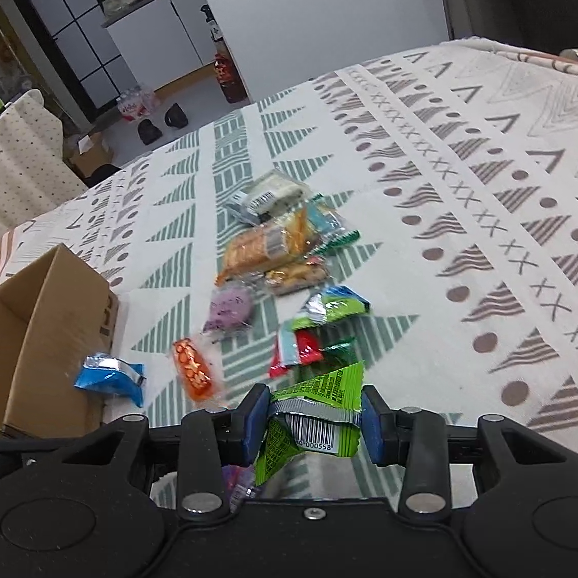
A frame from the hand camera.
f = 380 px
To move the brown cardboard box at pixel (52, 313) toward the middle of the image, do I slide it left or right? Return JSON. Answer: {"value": "right"}
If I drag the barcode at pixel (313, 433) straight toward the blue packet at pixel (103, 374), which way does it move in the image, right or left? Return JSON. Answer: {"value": "left"}
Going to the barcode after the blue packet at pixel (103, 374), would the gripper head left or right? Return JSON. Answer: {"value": "right"}
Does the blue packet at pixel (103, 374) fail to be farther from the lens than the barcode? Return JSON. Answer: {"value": "no"}
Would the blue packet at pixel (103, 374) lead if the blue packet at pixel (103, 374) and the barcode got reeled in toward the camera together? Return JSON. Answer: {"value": "no"}
